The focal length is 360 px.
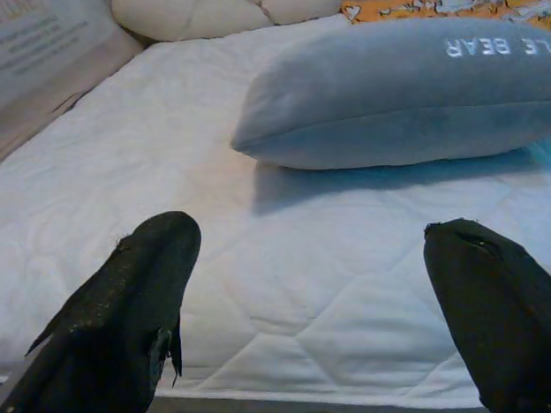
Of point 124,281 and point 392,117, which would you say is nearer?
point 124,281

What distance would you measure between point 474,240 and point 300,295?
10.48 inches

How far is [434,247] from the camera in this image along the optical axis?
0.096 metres

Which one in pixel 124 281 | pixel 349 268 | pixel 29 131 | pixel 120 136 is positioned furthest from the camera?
pixel 29 131

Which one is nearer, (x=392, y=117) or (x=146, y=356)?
(x=146, y=356)

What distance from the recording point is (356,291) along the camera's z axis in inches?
13.05

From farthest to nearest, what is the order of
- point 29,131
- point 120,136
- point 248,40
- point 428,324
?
point 248,40
point 29,131
point 120,136
point 428,324

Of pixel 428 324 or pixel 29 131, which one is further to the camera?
pixel 29 131

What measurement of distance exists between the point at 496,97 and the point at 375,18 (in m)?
0.827

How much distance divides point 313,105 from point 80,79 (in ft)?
2.687

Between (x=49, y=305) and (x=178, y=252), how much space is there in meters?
0.367

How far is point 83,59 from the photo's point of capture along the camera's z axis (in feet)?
3.124

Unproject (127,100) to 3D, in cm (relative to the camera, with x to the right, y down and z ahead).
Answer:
(-33.4, -24.0, 81.1)

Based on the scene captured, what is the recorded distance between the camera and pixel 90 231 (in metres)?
0.447

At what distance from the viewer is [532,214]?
1.175 ft

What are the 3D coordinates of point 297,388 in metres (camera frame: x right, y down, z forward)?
(0.019, 0.161, 0.316)

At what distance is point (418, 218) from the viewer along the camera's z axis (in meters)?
0.375

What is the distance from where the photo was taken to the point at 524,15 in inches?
32.29

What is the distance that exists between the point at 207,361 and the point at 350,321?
130 mm

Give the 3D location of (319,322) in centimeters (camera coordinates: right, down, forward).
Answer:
(3.9, 10.5, 32.3)

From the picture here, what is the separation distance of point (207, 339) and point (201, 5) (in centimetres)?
117.3

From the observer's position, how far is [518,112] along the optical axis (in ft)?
1.137

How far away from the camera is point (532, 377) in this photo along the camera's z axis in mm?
61
